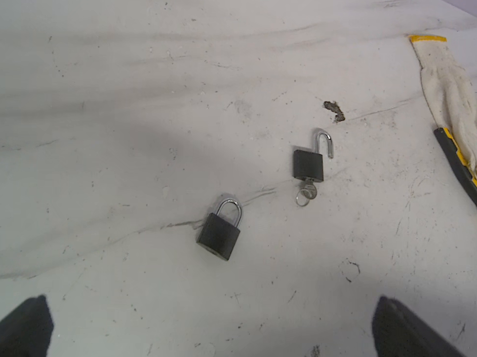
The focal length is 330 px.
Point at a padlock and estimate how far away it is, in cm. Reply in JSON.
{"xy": [219, 234], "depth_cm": 29.6}
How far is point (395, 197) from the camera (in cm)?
38.6
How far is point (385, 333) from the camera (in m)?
0.09
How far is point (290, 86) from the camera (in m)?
0.39
